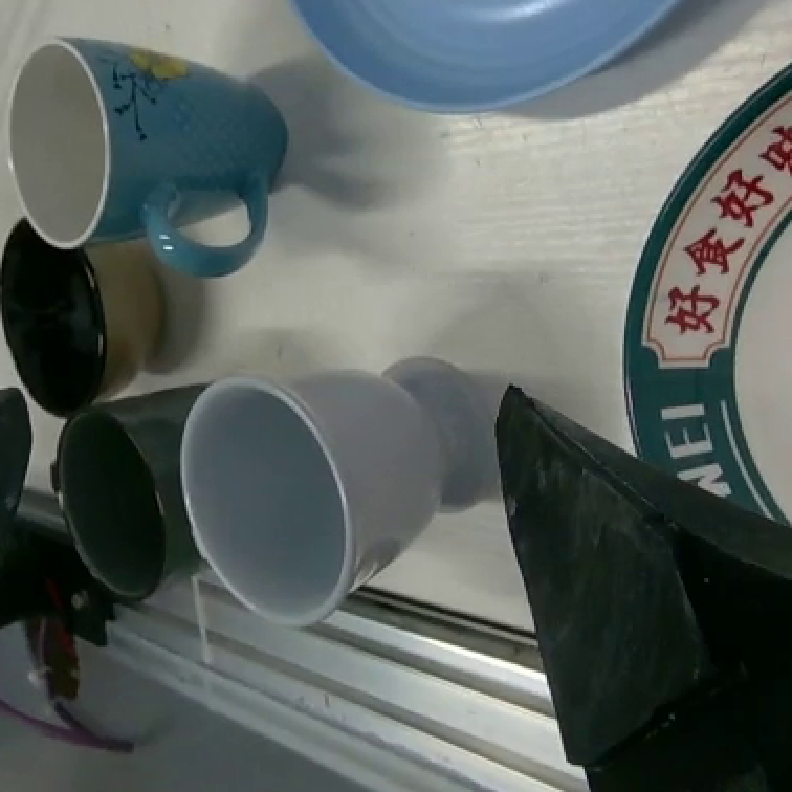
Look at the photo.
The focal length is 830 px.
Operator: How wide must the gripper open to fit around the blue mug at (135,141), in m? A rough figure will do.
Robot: 0.07 m
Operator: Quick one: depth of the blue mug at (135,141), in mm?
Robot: Approximately 305 mm.
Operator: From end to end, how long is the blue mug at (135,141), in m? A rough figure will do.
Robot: It comes to about 0.11 m.
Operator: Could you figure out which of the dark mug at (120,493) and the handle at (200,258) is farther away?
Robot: The dark mug, by depth.
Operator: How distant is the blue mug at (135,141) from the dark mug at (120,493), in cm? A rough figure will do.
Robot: Just about 19 cm.
